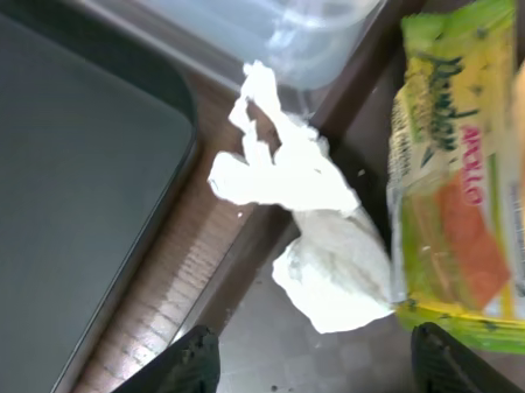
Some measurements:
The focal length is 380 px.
Where's the yellow-green snack wrapper relative to you, gripper frame, all three ways? Reply in plain English.
=> The three-part move needed to put the fingertips on the yellow-green snack wrapper is 0.053 meters right, 0.031 meters up and 0.063 meters forward.
How far is the white tissue from my fingertips? Reply in plain English.
=> From the end effector fingertips to the white tissue it is 0.046 meters.
